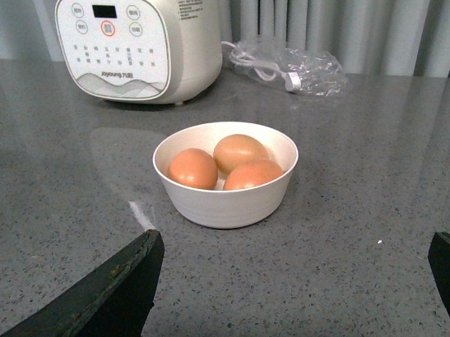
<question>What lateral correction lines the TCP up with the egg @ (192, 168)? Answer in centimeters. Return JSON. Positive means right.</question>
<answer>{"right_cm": -6.5}</answer>
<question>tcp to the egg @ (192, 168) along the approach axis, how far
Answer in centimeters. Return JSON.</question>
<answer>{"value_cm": 14.8}</answer>
